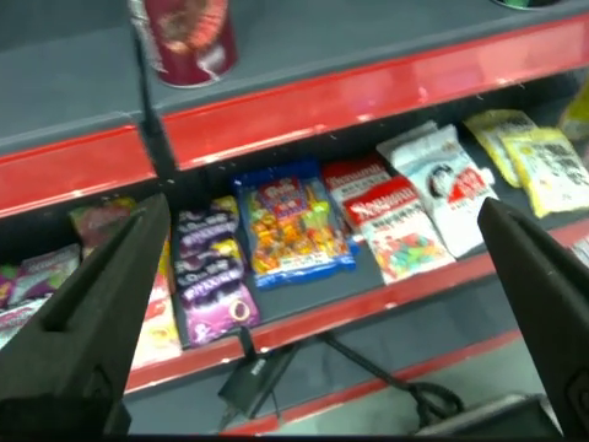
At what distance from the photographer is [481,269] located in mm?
682

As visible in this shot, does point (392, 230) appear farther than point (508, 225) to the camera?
Yes

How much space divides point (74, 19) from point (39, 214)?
448mm

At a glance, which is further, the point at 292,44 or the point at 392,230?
the point at 392,230

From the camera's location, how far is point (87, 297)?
8.5 cm

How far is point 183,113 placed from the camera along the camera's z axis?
0.279m

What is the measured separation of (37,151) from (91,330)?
0.247 metres

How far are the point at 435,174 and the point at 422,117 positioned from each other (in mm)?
163

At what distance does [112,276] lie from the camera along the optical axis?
0.293ft

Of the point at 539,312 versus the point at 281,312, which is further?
the point at 281,312

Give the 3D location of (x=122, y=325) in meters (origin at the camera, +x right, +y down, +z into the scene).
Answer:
(-0.039, 0.024, 0.089)

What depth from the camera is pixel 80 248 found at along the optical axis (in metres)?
0.721

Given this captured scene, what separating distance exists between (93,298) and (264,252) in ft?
1.860

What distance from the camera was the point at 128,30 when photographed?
0.356 m

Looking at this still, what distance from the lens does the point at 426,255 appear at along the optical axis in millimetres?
657

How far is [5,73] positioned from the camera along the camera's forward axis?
32.9cm

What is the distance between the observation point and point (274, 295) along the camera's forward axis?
24.98 inches

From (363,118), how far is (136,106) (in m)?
0.167

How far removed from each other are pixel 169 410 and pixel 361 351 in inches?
18.27

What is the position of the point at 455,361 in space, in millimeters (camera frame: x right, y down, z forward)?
(412, 359, 1011)

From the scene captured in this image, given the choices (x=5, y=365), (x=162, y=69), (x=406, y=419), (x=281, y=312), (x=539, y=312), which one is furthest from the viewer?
(x=406, y=419)

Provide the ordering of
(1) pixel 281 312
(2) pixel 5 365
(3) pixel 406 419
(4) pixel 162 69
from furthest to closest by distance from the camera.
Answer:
(3) pixel 406 419 → (1) pixel 281 312 → (4) pixel 162 69 → (2) pixel 5 365

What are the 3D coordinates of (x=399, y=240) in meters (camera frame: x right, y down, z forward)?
(0.173, 0.032, 0.661)
